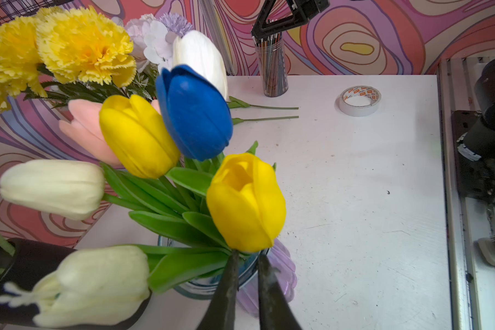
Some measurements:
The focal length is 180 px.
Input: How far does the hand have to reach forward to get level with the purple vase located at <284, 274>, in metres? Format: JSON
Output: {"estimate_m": 0.083}
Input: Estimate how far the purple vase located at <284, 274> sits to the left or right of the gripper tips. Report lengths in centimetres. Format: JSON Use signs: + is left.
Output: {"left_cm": -4.7}
